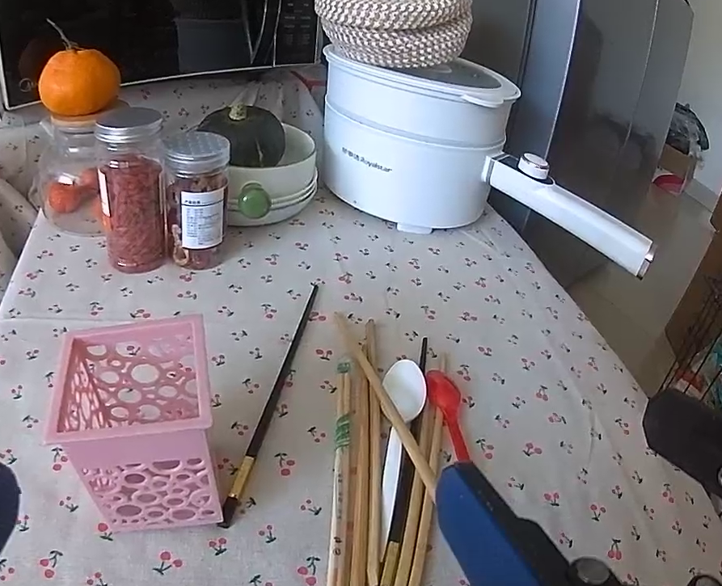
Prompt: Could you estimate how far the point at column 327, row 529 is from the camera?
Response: 0.276 m.

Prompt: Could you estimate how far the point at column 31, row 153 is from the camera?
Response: 0.503 m.

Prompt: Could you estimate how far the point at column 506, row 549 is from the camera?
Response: 0.084 m.

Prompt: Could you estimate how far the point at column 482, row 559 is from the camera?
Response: 0.091 m.

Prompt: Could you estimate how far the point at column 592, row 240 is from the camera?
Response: 0.484 m.

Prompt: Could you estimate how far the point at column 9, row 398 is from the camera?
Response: 0.288 m.

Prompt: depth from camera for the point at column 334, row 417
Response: 0.348 m.

